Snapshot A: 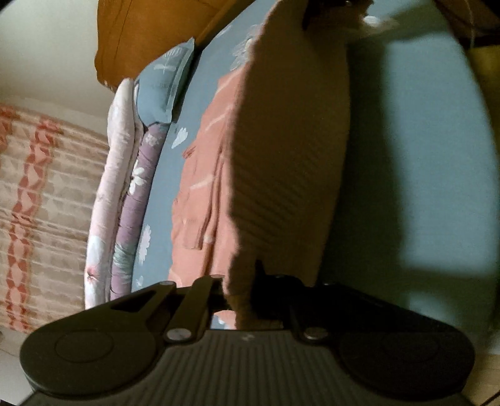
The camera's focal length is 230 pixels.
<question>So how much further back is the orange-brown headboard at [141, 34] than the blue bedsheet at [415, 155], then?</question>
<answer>approximately 672 mm</answer>
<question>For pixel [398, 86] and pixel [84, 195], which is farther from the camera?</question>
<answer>pixel [84, 195]</answer>
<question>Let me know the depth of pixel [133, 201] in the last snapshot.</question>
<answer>approximately 878 mm</answer>
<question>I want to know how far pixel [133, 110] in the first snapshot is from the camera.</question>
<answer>approximately 896 mm</answer>
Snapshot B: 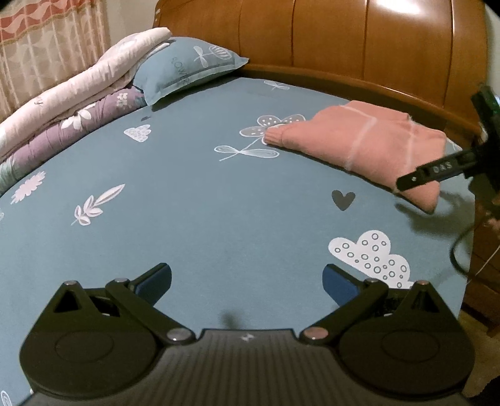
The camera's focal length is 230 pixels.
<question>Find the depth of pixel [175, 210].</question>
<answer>approximately 327 mm</answer>
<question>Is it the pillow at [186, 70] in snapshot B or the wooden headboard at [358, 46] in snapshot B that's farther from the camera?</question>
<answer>the pillow</answer>
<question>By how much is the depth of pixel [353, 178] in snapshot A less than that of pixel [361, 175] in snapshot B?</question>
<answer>144 mm</answer>
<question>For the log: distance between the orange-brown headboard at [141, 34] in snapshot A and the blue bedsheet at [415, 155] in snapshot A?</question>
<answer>approximately 1263 mm</answer>
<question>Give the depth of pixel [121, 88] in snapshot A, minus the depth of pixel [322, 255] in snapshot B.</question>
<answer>615 mm</answer>
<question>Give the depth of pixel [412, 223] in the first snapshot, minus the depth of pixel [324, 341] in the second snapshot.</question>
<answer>92 mm</answer>
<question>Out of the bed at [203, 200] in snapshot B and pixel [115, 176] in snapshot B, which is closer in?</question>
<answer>the bed at [203, 200] in snapshot B</answer>
